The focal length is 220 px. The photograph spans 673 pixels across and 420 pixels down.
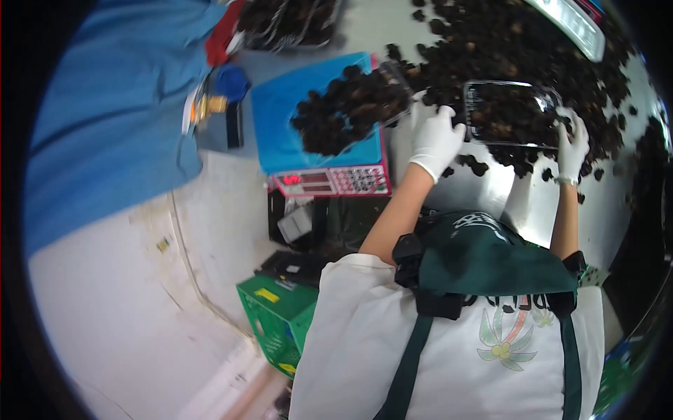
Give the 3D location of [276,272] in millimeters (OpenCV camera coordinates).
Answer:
(-356, 280, 943)

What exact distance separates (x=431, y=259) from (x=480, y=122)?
300 millimetres

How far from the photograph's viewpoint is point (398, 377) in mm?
137

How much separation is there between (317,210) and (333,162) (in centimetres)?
88.4

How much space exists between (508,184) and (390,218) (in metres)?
0.313

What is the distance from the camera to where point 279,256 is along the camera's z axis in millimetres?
1031

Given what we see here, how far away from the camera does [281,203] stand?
158.1 cm

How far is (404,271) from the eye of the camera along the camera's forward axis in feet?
0.728

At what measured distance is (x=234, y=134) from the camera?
59.1 centimetres

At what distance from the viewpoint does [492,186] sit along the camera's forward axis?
41.1 centimetres

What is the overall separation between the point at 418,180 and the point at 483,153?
0.231 m

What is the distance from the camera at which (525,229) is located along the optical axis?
419 mm

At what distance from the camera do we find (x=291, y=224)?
58.53 inches

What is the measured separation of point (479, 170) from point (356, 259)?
33.2 centimetres

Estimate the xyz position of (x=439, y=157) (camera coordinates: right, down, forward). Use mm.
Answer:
(130, -83, 294)

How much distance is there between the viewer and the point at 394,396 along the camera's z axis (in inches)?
4.89

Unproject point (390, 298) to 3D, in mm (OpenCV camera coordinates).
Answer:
(41, 89, 212)
